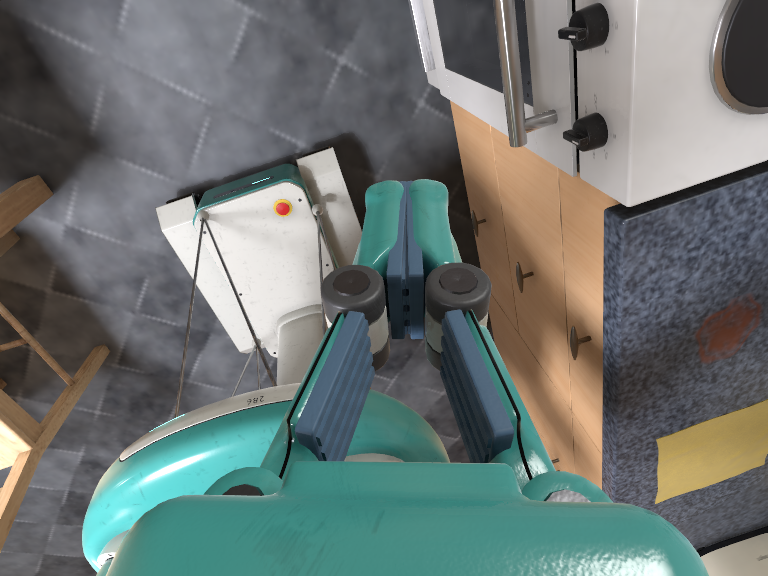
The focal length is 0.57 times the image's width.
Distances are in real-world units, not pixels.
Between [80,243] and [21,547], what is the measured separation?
163.2cm

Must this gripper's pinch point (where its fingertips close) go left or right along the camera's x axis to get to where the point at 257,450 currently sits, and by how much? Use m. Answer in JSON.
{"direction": "left", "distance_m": 0.162}

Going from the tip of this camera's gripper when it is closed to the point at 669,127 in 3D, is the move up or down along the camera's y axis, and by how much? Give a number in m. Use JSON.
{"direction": "up", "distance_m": 0.144}

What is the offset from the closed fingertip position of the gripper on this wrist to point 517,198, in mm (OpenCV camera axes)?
(259, -163, 752)

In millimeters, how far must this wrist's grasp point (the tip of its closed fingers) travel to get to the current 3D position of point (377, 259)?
28

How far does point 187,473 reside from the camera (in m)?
0.545

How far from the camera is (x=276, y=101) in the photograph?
3.946 feet

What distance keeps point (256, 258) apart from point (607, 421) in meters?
0.902

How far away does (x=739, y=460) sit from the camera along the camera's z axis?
0.835 m

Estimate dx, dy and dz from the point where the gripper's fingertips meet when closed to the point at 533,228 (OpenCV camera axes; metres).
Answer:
(0.280, -0.099, 0.721)

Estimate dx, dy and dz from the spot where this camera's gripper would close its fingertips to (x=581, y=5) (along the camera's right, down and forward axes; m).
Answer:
(0.191, -0.269, 0.313)

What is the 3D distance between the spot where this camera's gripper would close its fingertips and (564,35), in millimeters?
415

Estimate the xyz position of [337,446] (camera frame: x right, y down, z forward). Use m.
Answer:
(-0.009, 0.032, 0.089)

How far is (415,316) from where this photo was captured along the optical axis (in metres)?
0.115

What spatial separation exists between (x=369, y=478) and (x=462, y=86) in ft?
3.096

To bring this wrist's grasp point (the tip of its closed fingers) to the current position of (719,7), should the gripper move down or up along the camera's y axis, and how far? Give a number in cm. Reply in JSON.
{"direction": "up", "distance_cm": 23.0}

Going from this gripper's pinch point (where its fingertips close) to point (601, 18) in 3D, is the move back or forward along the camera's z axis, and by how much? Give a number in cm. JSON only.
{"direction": "forward", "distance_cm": 27.8}

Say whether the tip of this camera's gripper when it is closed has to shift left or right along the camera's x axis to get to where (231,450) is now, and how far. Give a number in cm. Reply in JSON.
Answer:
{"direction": "left", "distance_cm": 19.2}

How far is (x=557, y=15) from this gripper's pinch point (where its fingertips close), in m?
0.483

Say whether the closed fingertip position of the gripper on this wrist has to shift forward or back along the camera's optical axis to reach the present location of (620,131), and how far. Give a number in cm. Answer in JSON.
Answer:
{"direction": "forward", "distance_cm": 31.9}
